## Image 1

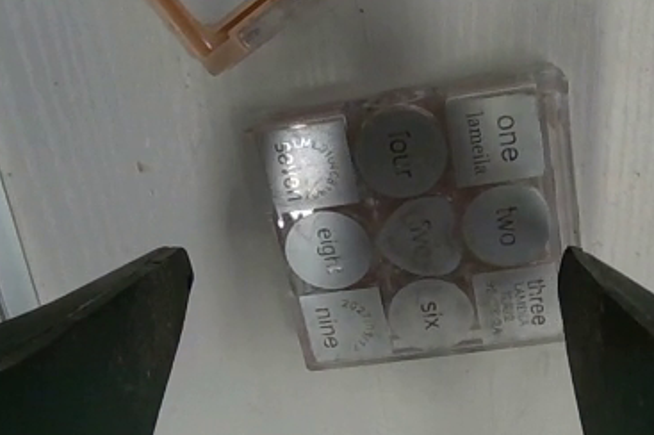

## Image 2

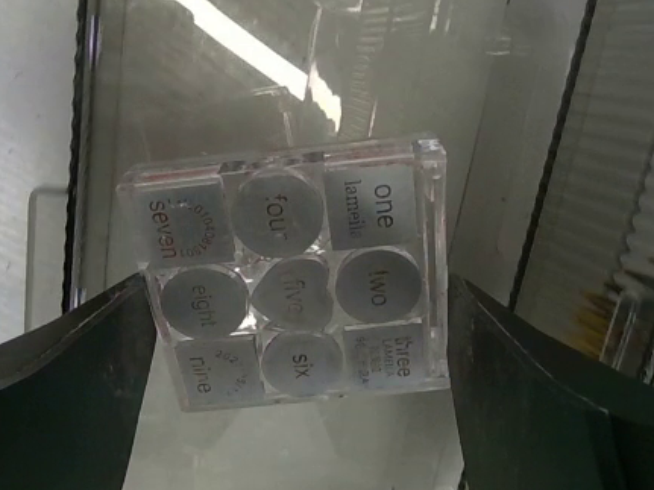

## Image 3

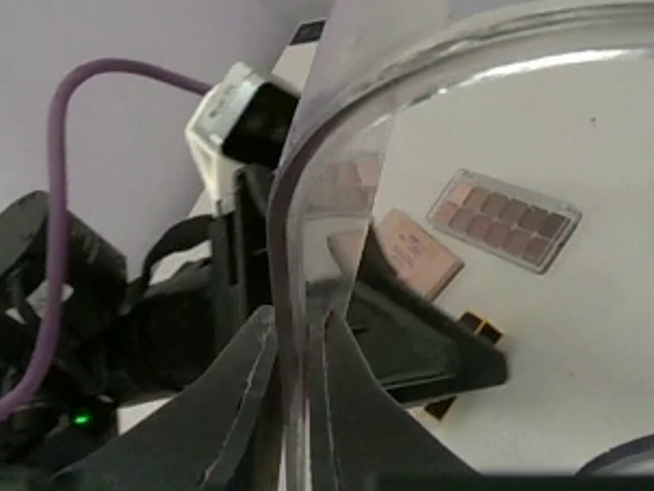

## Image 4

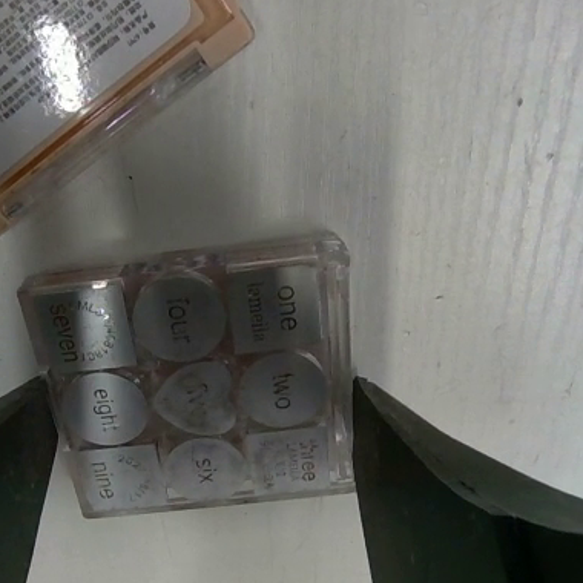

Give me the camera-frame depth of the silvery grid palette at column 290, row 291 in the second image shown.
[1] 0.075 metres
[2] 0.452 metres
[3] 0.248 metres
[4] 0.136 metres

4

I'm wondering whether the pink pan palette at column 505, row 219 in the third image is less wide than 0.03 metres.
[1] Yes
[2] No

2

